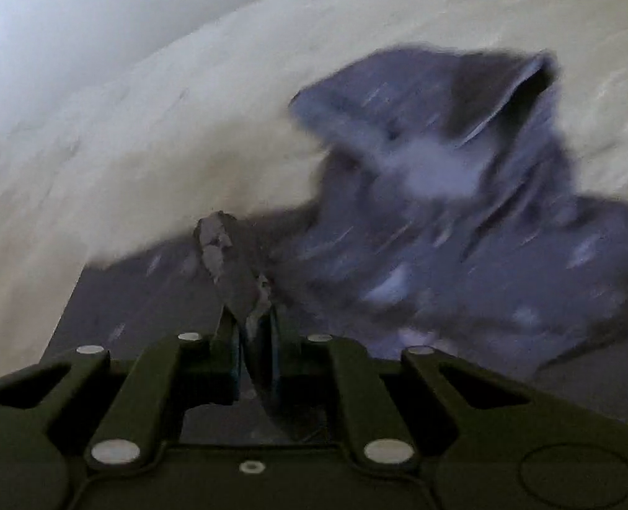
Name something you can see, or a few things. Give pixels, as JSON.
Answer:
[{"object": "sleeve cuff", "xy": [224, 250]}]

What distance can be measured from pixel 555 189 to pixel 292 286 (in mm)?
179

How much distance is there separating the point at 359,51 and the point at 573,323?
1.283 ft

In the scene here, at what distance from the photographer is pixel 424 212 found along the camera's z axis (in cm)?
29.2

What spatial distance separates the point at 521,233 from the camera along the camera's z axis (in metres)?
0.263

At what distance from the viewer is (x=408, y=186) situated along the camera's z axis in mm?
304

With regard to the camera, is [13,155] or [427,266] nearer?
[427,266]

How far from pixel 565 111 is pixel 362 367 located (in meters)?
0.360

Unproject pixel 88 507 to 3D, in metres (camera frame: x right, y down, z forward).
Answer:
(-0.026, 0.032, 0.045)

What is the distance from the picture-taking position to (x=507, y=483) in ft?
0.172

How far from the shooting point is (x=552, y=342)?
0.217 metres

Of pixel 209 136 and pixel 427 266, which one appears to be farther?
pixel 209 136

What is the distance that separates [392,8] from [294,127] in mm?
320

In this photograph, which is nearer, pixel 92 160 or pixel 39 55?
pixel 92 160

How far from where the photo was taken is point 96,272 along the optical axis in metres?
0.313

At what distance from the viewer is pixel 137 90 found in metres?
0.544

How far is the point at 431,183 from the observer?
30.3 centimetres

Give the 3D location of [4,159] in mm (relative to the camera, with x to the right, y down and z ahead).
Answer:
(-392, -117, 482)
